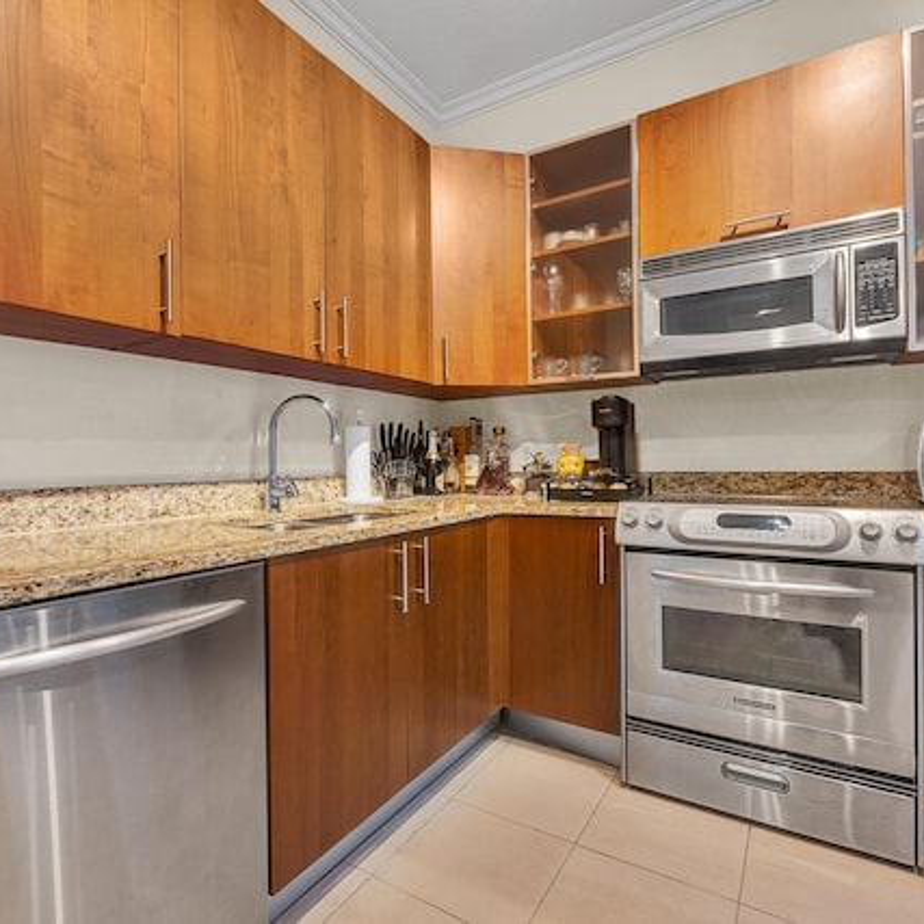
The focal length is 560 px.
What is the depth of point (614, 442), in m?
2.35
